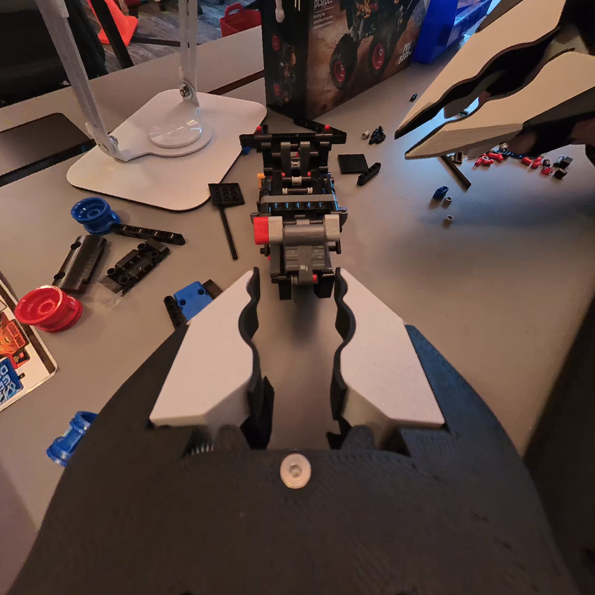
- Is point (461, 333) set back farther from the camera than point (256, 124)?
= no
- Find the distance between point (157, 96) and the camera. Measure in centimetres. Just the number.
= 35.9
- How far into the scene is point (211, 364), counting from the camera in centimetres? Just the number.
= 7.6
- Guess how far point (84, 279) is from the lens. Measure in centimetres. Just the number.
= 20.6
